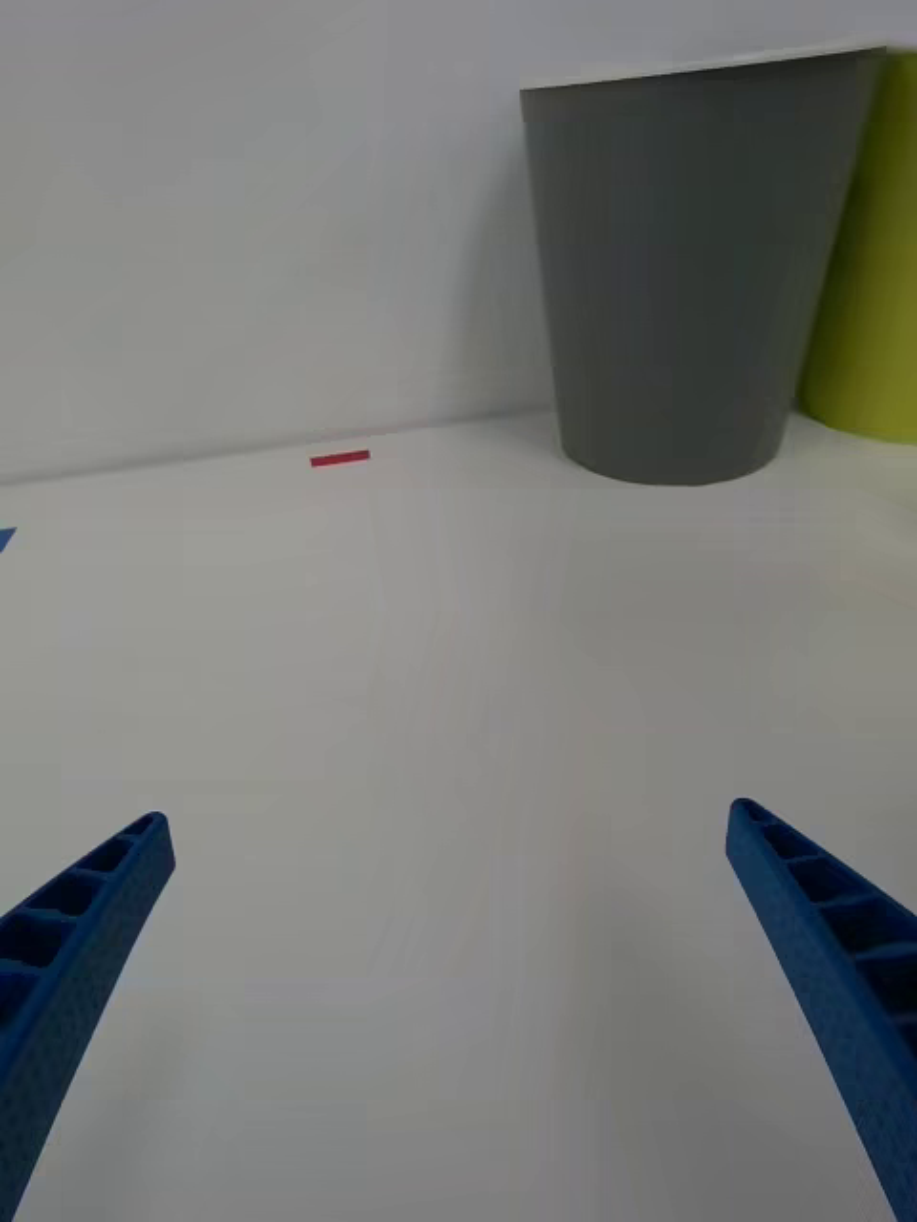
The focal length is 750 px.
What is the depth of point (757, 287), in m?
0.425
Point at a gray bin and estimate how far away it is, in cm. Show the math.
Position in the image: (679, 270)
Edges: (702, 63), (748, 473)
Size in pixels = sqrt((748 - 702)^2 + (473 - 63)^2) = 413 px
Actual size: about 23.9 cm
Depth = focal length * actual size / size in pixels = 750 * 23.9 / 413 = 43.4 cm
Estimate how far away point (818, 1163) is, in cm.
18.5
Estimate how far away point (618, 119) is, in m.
0.377
